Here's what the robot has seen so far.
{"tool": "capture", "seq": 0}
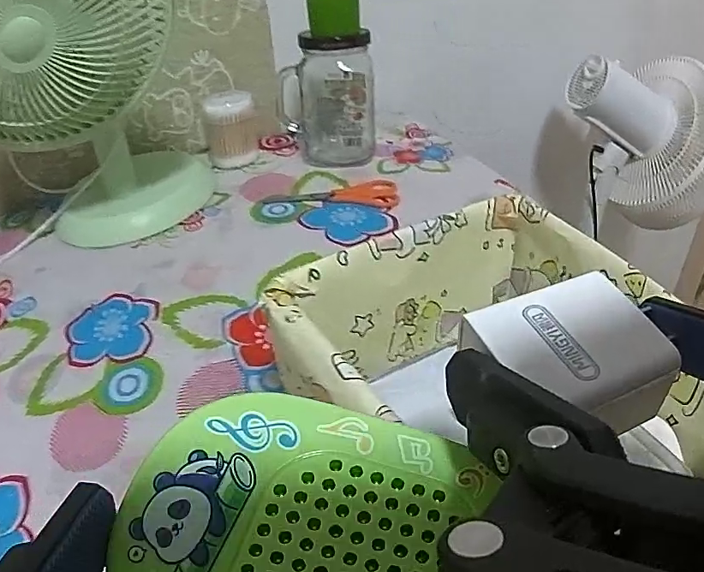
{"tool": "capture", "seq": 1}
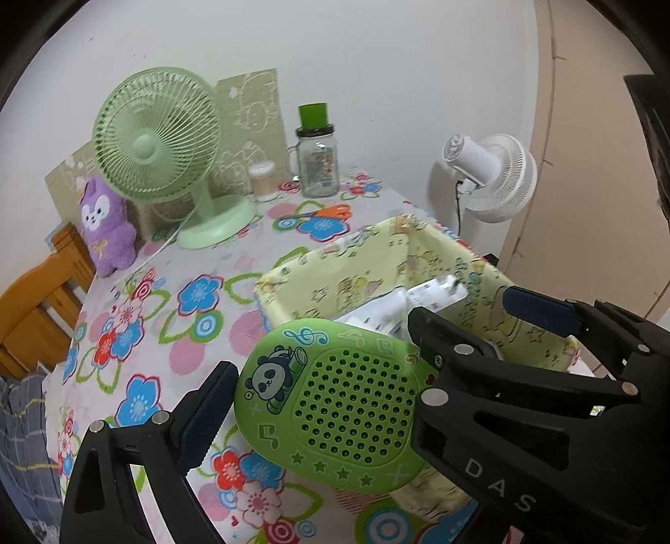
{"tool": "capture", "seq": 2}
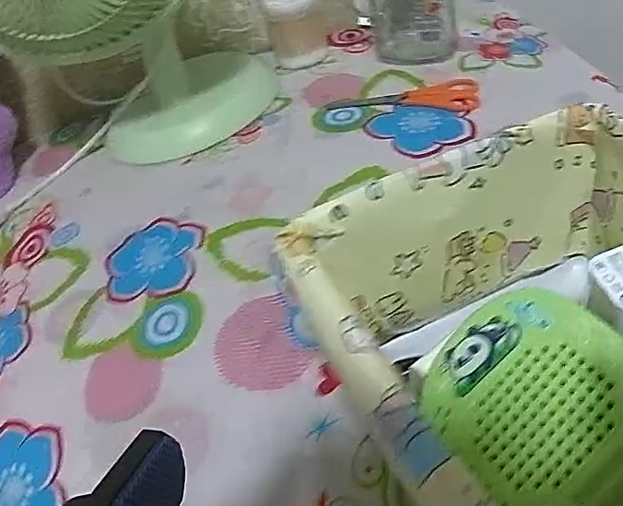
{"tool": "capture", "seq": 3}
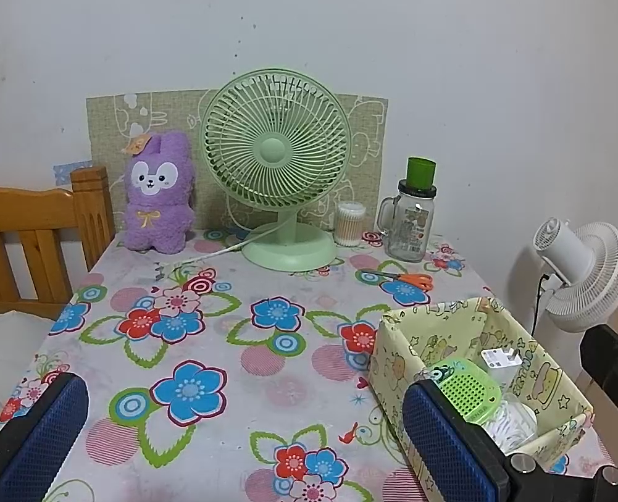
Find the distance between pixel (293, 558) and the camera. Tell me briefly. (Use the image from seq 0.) Its depth is about 9.5 cm.
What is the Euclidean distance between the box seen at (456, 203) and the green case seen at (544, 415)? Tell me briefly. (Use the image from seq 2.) Looks like 9.8 cm.
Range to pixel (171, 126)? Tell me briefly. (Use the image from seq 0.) 57.9 cm.
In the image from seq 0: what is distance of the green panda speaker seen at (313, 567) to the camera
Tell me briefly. About 9.4 cm from the camera.
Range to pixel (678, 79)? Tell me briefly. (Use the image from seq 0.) The depth is 64.4 cm.
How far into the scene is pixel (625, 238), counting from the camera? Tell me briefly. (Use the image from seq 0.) Looks like 113.3 cm.
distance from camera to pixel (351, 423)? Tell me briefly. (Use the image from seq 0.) About 11.5 cm.
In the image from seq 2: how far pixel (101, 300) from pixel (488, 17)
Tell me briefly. About 47.2 cm apart.
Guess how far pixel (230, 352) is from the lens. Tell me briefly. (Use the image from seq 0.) I'd estimate 33.0 cm.
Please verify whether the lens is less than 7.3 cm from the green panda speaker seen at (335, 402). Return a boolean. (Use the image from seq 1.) False
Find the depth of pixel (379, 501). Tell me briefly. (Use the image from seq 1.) Depth: 14.9 cm.
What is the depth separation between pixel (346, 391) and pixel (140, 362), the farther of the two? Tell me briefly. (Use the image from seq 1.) Something like 14.6 cm.
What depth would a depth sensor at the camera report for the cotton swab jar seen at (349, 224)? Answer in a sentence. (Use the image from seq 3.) The camera is 72.0 cm from the cotton swab jar seen at (349, 224).
